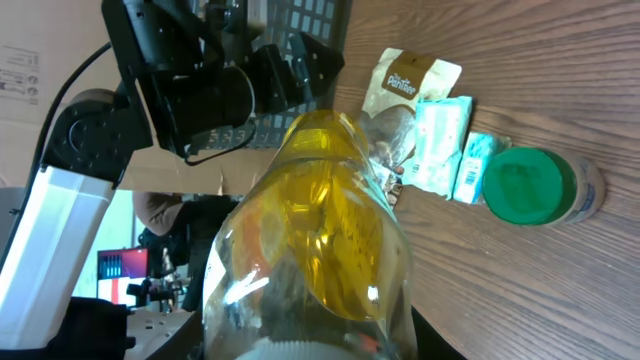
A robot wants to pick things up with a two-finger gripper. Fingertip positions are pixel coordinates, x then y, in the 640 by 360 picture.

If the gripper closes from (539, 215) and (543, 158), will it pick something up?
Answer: No

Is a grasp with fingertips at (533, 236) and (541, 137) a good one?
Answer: Yes

